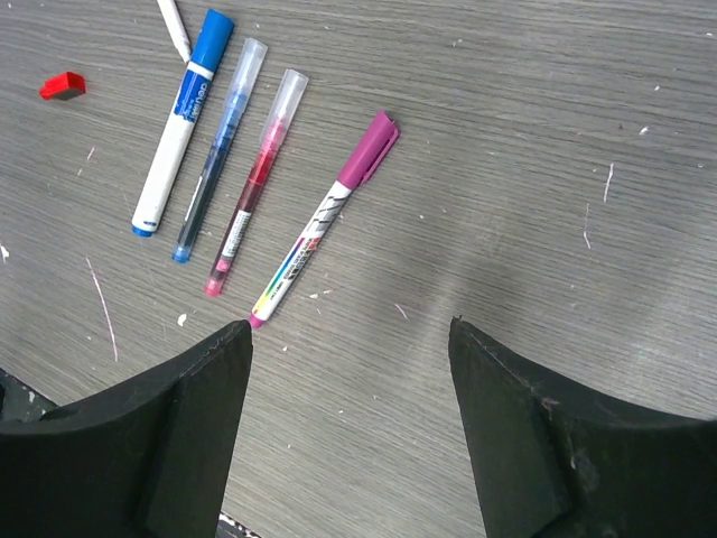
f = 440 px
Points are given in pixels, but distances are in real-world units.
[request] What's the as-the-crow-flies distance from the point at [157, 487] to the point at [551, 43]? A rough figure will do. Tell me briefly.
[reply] 22 cm
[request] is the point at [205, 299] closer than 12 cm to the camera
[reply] No
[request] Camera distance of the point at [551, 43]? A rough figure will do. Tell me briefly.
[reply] Somewhere near 20 cm.
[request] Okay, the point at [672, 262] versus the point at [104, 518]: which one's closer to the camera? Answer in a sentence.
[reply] The point at [104, 518] is closest.
